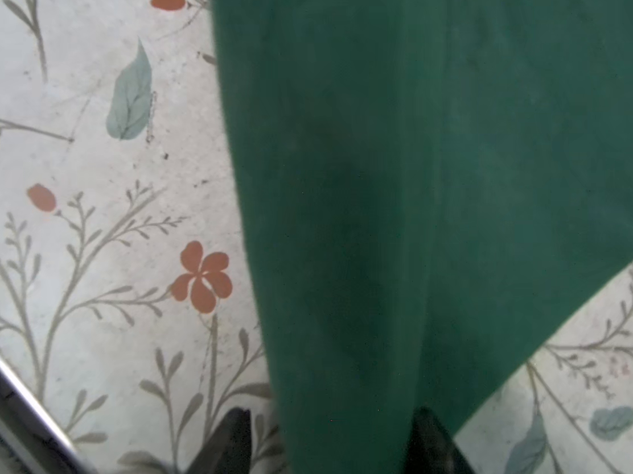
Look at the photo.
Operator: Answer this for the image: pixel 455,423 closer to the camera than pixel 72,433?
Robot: No
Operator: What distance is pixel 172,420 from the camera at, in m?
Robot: Close to 0.113 m.
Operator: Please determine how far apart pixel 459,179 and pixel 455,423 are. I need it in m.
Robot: Straight line: 0.075 m.
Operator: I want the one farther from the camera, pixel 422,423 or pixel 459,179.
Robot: Farther: pixel 459,179
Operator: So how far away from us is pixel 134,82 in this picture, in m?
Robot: Looks like 0.121 m.
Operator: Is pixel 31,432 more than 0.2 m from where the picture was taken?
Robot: No
